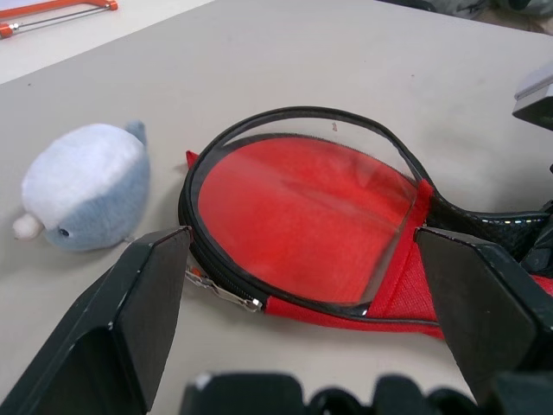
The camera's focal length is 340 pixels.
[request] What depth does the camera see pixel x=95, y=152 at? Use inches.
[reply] 7.4
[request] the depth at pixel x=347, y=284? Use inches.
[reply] 7.3
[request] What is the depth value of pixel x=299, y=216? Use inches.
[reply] 8.4
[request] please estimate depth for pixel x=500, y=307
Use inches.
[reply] 2.6
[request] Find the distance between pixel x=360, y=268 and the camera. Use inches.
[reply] 7.6
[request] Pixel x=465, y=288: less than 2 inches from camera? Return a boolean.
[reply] False
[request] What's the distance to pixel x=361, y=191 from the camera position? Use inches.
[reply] 9.2
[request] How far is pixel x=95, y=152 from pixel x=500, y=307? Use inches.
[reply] 7.7
